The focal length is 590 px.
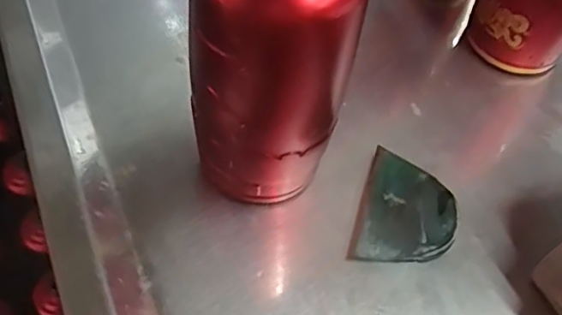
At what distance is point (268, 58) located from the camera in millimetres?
269

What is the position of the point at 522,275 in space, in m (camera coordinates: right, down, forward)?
(0.145, 0.071, 0.355)

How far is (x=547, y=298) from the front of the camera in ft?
1.126

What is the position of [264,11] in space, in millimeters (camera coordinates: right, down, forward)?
(-7, -63, 254)

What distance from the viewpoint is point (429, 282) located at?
349mm

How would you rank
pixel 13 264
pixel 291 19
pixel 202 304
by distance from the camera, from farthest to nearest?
pixel 13 264, pixel 202 304, pixel 291 19

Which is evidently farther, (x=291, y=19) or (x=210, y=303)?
(x=210, y=303)

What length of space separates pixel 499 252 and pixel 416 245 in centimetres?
5.6

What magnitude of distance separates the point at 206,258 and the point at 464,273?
15.4cm

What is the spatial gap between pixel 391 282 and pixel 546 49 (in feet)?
0.781

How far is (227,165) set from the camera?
33.9cm

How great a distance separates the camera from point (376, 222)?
36.1 centimetres

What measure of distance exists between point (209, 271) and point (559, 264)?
0.195 meters

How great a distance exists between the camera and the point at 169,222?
14.06 inches

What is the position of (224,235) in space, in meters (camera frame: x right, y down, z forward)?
(-0.034, 0.047, 0.352)

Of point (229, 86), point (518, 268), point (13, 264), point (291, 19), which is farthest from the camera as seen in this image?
point (13, 264)

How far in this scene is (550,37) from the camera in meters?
0.450

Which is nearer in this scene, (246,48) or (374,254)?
(246,48)

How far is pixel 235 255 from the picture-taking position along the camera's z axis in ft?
1.128

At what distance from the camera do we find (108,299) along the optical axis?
1.025 ft

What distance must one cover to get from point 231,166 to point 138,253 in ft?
0.238

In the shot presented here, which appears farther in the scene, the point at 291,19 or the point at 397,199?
the point at 397,199

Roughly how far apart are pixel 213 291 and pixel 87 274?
6.9 centimetres
